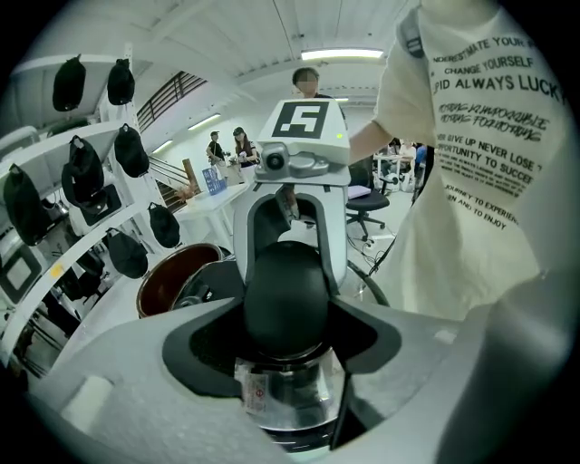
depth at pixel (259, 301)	97 mm
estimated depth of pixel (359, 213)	1657 mm
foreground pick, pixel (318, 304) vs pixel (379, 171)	pixel (318, 304)
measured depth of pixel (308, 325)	86 mm
